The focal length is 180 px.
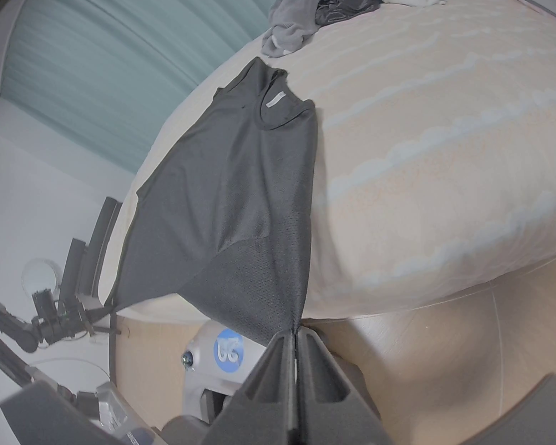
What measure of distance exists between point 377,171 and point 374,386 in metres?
0.512

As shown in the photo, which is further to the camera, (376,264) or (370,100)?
(370,100)

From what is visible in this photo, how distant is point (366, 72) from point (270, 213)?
0.204 m

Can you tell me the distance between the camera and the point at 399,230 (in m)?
0.102

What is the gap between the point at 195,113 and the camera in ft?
1.915

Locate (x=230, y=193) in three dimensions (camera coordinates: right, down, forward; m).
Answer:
(-0.052, -0.032, 0.199)

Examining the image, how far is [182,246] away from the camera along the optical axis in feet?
0.784

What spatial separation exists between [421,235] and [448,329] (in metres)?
0.428

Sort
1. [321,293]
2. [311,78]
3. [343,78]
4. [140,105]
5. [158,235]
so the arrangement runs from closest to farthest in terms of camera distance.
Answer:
[321,293] → [343,78] → [311,78] → [158,235] → [140,105]

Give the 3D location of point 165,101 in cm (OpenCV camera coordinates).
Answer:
(-102.9, -109.5, 137.2)

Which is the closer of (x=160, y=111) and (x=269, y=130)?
(x=269, y=130)

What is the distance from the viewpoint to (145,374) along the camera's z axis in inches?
37.97

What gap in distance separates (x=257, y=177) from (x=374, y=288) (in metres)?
0.147

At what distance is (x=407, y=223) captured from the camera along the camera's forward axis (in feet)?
0.327

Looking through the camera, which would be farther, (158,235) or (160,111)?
(160,111)

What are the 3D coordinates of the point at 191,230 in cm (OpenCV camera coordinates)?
(-11.6, 0.9, 23.5)

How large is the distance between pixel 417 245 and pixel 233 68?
0.820 meters

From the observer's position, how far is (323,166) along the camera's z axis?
14.9cm

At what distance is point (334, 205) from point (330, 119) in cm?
10.0

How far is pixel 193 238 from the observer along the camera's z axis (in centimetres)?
22.6

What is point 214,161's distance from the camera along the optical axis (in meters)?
0.262

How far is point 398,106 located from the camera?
0.417 feet

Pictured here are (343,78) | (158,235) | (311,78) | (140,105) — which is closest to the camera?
(343,78)
